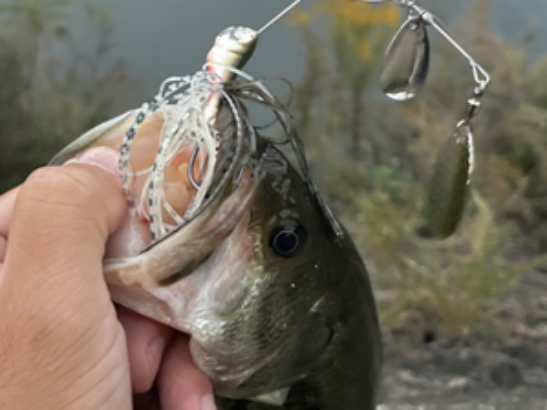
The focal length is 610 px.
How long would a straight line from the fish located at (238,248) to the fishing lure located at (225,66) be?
5 centimetres.
